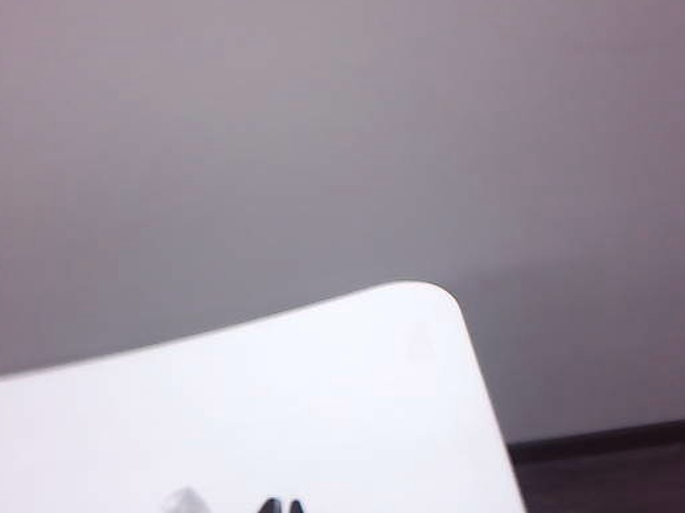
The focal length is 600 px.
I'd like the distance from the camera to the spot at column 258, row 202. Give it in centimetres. About 79.3 centimetres.
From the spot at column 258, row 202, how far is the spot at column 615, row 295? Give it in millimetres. The distance is about 547 millimetres.
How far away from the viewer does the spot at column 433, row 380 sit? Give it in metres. 0.398 metres or so.
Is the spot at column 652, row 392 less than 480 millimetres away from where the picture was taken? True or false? false
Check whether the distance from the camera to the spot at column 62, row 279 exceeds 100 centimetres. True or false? false
